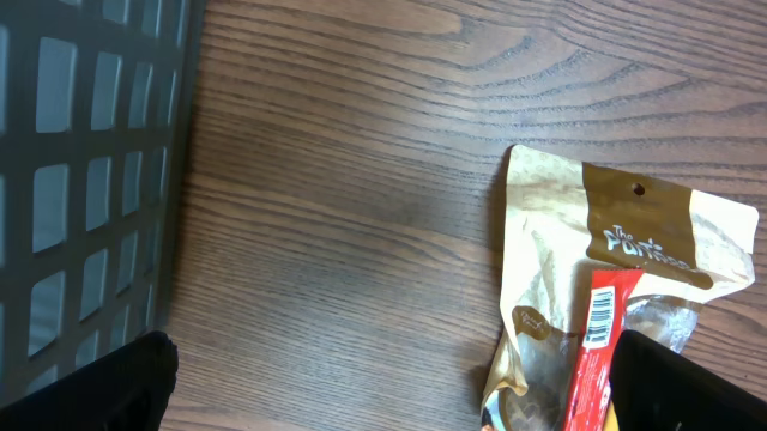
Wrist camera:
<question>The packet at <597, 217>: nearer than 100 millimeters to the end effector's fingertips?</question>
<answer>no</answer>
<question>The grey basket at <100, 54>: offset from the fingertips, in the hand frame? Give it in millimeters.</question>
<answer>left 103 millimeters, then up 64 millimeters, then forward 81 millimeters</answer>
